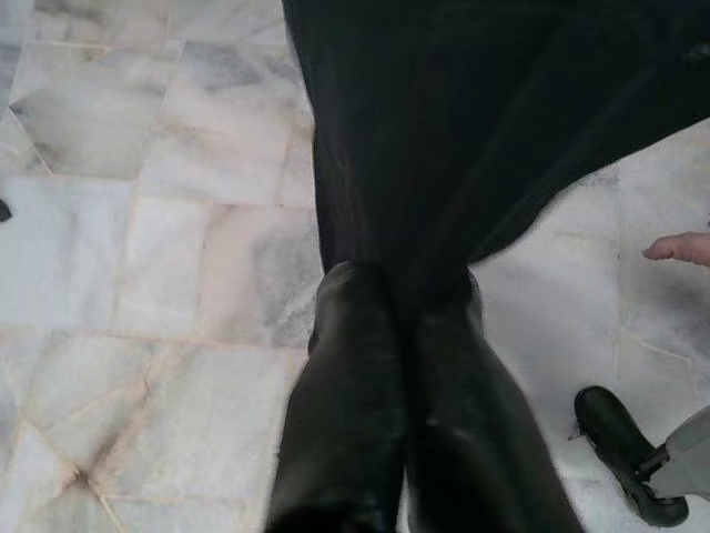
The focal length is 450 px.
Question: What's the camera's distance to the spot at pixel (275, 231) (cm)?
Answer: 75.3

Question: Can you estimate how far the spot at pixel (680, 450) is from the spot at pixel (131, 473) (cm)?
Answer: 69.3

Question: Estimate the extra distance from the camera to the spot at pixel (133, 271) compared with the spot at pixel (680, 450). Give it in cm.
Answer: 28.8

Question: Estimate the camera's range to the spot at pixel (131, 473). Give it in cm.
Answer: 64.7

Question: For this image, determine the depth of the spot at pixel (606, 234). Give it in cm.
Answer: 71.7

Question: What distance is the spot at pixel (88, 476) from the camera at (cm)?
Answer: 64.9

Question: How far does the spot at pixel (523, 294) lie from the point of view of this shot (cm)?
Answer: 69.6

